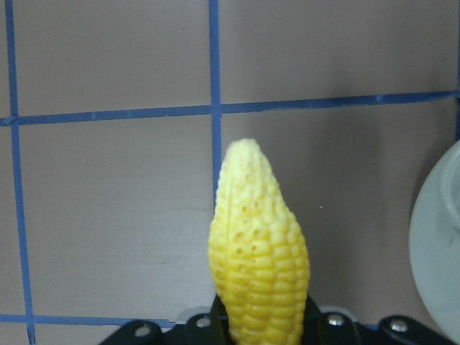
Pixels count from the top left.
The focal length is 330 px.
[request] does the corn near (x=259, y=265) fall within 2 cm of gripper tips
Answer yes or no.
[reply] no
